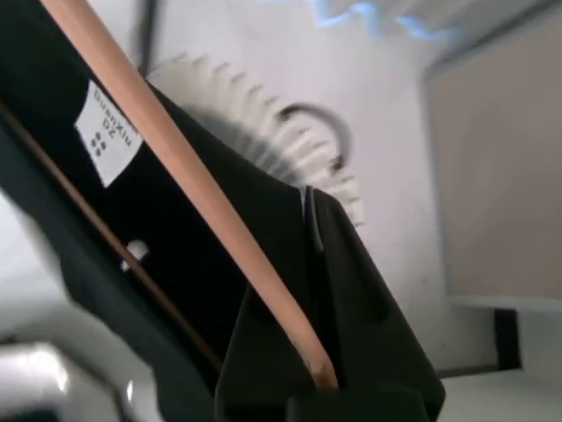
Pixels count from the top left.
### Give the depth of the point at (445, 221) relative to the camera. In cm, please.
Its depth is about 135.1 centimeters.

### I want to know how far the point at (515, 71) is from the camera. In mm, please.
The depth is 1150 millimeters.

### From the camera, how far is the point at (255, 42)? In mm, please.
Maybe 1187 millimeters.

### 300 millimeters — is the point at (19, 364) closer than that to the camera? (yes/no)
No.

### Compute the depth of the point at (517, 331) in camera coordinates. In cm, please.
131.7 centimeters.

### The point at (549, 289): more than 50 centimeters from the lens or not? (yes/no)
Yes.

